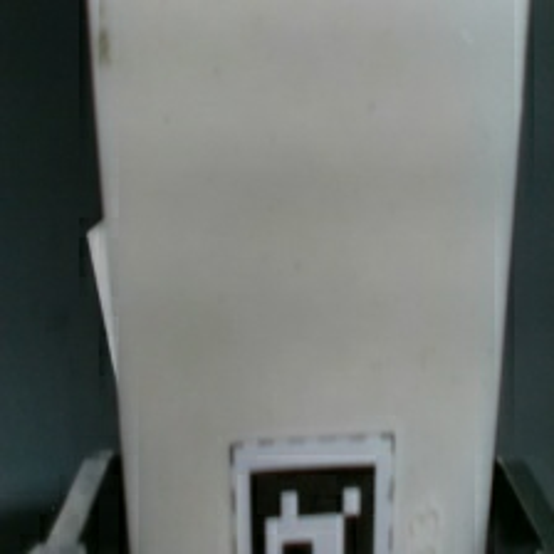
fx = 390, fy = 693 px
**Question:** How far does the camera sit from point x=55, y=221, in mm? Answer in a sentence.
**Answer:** Point x=55, y=221 is at a depth of 260 mm.

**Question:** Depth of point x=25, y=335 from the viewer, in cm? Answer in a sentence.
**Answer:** Relative to the camera, point x=25, y=335 sits at a depth of 26.8 cm.

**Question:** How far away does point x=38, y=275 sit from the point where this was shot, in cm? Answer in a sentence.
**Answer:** Looking through the camera, point x=38, y=275 is about 26.4 cm away.

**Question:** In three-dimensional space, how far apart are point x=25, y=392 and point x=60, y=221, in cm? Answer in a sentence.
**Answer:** Going straight from point x=25, y=392 to point x=60, y=221 covers 7.4 cm.

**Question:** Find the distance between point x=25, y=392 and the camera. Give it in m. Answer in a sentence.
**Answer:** Point x=25, y=392 is at a depth of 0.272 m.

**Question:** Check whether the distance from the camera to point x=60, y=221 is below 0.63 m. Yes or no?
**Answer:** yes

